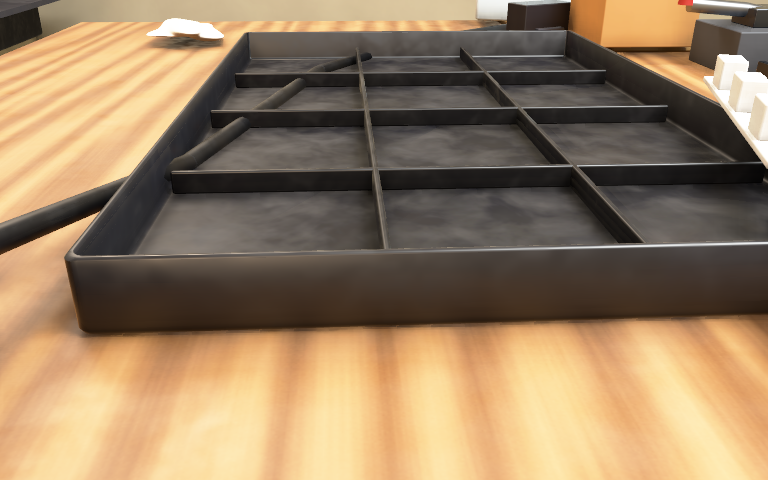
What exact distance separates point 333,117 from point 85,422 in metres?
0.447

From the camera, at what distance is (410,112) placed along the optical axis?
694mm

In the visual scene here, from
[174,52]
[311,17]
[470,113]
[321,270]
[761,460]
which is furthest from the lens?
[311,17]

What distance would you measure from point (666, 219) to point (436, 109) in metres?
0.279

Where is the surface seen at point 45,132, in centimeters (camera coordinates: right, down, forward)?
(-33.8, -10.7, 69.8)

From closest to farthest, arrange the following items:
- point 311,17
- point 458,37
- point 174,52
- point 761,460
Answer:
point 761,460
point 458,37
point 174,52
point 311,17

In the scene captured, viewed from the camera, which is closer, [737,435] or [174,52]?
[737,435]

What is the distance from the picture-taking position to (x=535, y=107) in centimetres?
70.1

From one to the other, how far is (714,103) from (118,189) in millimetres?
513

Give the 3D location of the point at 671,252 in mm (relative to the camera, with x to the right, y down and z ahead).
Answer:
(147, 6, 358)

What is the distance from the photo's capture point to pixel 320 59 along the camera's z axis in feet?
3.361

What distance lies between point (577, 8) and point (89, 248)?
1.040 meters

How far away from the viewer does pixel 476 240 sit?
0.454m

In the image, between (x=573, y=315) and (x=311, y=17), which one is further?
(x=311, y=17)

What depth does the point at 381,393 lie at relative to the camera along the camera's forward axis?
0.318 meters

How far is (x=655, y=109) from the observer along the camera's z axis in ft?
2.323

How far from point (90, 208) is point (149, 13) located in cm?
253.0

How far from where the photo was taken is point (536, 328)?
1.208ft

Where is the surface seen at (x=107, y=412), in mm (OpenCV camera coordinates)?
(-121, 75, 305)

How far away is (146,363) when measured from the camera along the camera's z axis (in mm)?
338

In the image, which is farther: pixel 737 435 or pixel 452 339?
pixel 452 339

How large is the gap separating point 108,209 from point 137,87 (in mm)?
535

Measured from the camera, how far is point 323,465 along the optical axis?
0.905 ft
